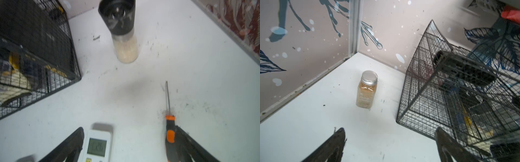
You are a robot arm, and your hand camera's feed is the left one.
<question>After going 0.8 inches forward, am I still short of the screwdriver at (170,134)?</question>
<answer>Yes.</answer>
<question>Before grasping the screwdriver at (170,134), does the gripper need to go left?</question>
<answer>No.</answer>
